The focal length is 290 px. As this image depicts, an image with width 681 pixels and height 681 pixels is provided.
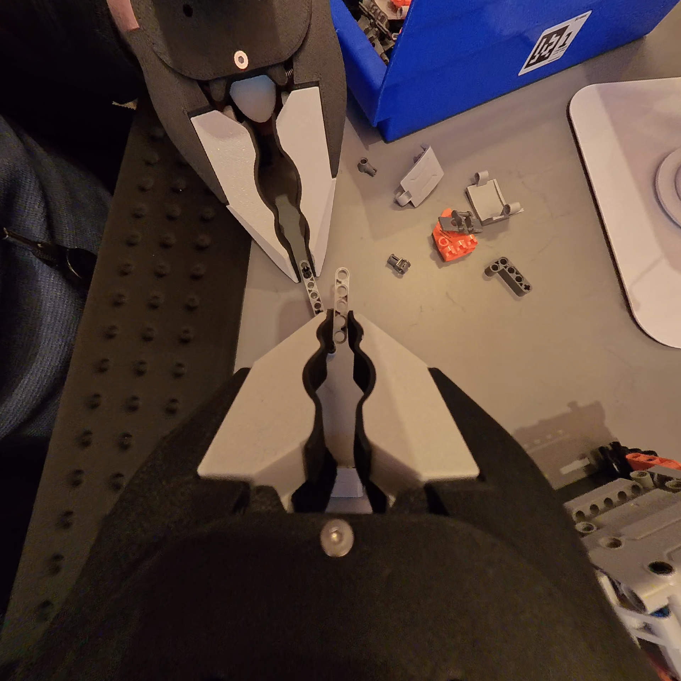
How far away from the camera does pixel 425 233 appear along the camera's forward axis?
217mm

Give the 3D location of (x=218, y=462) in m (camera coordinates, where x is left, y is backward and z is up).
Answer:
(0.028, -0.065, -0.028)

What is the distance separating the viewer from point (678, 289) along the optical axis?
0.202 metres

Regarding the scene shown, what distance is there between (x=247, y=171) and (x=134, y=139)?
0.433 ft

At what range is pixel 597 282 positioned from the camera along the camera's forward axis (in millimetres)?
207

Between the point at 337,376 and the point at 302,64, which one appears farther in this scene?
the point at 337,376

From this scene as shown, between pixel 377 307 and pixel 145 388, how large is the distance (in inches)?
6.22

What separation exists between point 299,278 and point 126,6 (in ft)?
0.491

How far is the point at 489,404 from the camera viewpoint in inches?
7.48

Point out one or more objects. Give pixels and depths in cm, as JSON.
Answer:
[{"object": "shorter light-grey holed plastic beam", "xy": [341, 294], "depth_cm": 15.8}]

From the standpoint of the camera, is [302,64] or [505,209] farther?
[505,209]

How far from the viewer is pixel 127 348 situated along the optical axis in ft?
0.586

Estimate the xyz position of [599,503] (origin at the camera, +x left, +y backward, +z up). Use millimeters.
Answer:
(-127, -140, -80)

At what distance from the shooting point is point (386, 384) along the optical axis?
0.088 metres

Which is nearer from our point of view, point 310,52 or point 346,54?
point 310,52

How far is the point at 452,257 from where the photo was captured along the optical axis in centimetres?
20.7

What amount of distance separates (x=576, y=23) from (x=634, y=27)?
85 millimetres

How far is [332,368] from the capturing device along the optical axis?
0.196m
